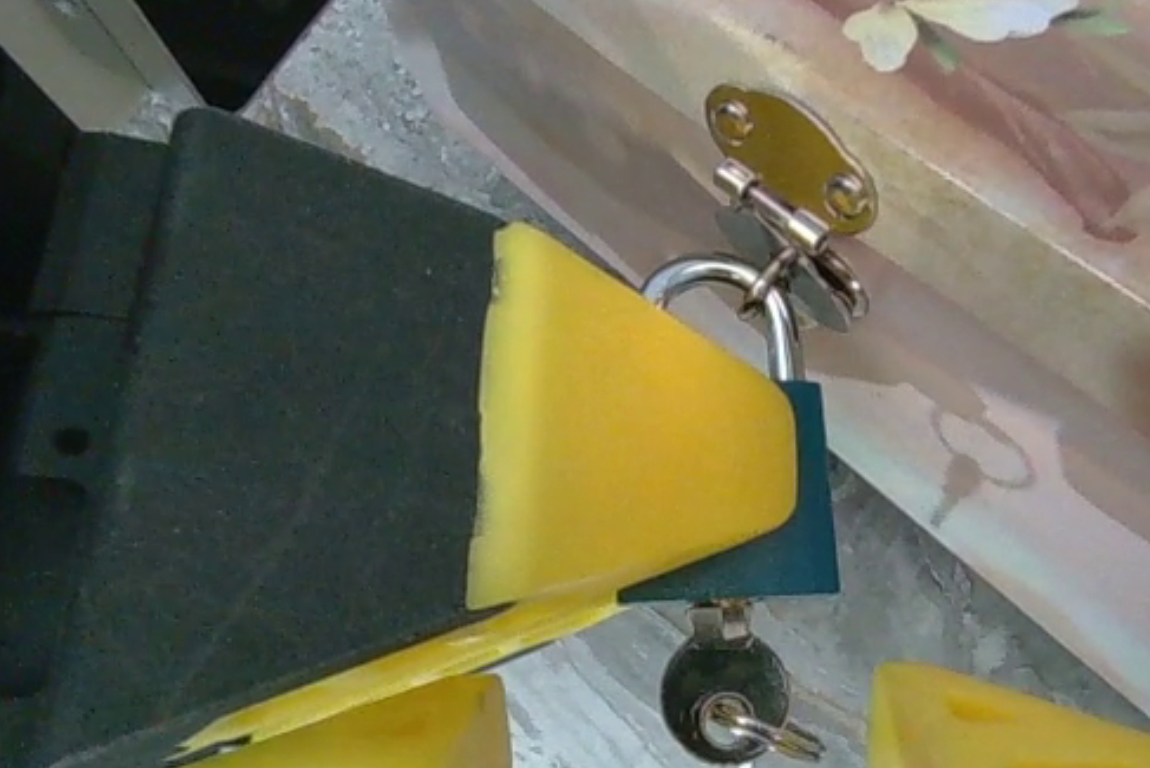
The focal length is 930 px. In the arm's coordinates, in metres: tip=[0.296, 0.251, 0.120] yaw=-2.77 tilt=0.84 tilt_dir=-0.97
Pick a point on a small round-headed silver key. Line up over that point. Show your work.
Small round-headed silver key: pixel (719, 691)
Where the gripper would land: (711, 715)
Offset right in the picture ≈ 0.001 m
Offset up in the picture ≈ 0.003 m
Picture right, in the arm's axes = (cos(yaw), sin(yaw)) = (cos(-2.77), sin(-2.77)) = (-0.932, -0.363)
Picture up, in the arm's axes = (-sin(yaw), cos(yaw)) = (0.363, -0.932)
Move = offset right × picture right + offset up × picture up = 0.001 × (-0.932, -0.363) + 0.003 × (0.363, -0.932) = (0.000, -0.003) m
Goal = tip + move = (0.296, 0.251) + (0.000, -0.003) = (0.296, 0.248) m
Length of the move = √(0.000² + (-0.003)²) = 0.003 m
Lined up to begin with (within 0.02 m)? 0.003 < 0.02, so yes
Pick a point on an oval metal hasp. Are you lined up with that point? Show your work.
Oval metal hasp: pixel (787, 164)
Where the gripper would land: (711, 715)
Offset right in the picture ≈ 0.014 m
Offset up in the picture ≈ 0.059 m
Picture right, in the arm's axes = (cos(yaw), sin(yaw)) = (cos(-2.77), sin(-2.77)) = (-0.932, -0.363)
Picture up, in the arm's axes = (-sin(yaw), cos(yaw)) = (0.363, -0.932)
Move = offset right × picture right + offset up × picture up = 0.014 × (-0.932, -0.363) + 0.059 × (0.363, -0.932) = (0.008, -0.060) m
Goal = tip + move = (0.296, 0.251) + (0.008, -0.060) = (0.304, 0.191) m
Length of the move = √(0.008² + (-0.060)²) = 0.061 m
Lined up (within 0.02 m)? 0.061 ≥ 0.02, so no
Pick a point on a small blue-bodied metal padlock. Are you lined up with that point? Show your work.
Small blue-bodied metal padlock: pixel (804, 504)
Where the gripper would land: (711, 715)
Offset right in the picture ≈ 0.012 m
Offset up in the picture ≈ 0.022 m
Picture right, in the arm's axes = (cos(yaw), sin(yaw)) = (cos(-2.77), sin(-2.77)) = (-0.932, -0.363)
Picture up, in the arm's axes = (-sin(yaw), cos(yaw)) = (0.363, -0.932)
Move = offset right × picture right + offset up × picture up = 0.012 × (-0.932, -0.363) + 0.022 × (0.363, -0.932) = (-0.003, -0.025) m
Goal = tip + move = (0.296, 0.251) + (-0.003, -0.025) = (0.293, 0.226) m
Length of the move = √((-0.003)² + (-0.025)²) = 0.025 m
Lined up (within 0.02 m)? 0.025 ≥ 0.02, so no
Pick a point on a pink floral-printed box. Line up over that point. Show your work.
Pink floral-printed box: pixel (1148, 128)
Where the gripper would land: (711, 715)
Offset right in the picture ≈ 0.051 m
Offset up in the picture ≈ 0.053 m
Picture right, in the arm's axes = (cos(yaw), sin(yaw)) = (cos(-2.77), sin(-2.77)) = (-0.932, -0.363)
Picture up, in the arm's axes = (-sin(yaw), cos(yaw)) = (0.363, -0.932)
Move = offset right × picture right + offset up × picture up = 0.051 × (-0.932, -0.363) + 0.053 × (0.363, -0.932) = (-0.028, -0.068) m
Goal = tip + move = (0.296, 0.251) + (-0.028, -0.068) = (0.268, 0.183) m
Length of the move = √((-0.028)² + (-0.068)²) = 0.074 m
Lined up to begin with (within 0.02 m)? 0.074 ≥ 0.02, so no
